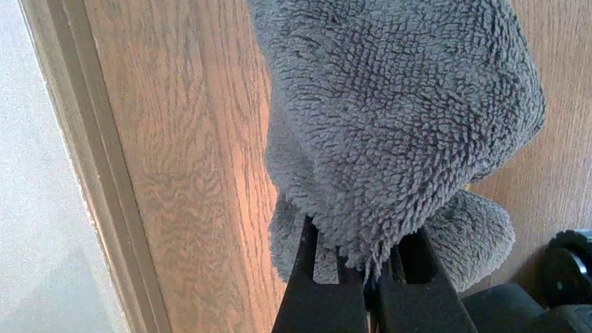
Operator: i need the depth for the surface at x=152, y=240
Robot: Roughly 22.8in.
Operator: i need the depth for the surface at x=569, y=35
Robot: Roughly 16.4in.
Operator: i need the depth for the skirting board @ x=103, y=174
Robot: Roughly 19.1in.
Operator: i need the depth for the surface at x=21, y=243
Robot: Roughly 14.7in.
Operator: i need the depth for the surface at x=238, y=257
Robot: Roughly 22.8in.
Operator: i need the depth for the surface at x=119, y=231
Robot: Roughly 20.3in.
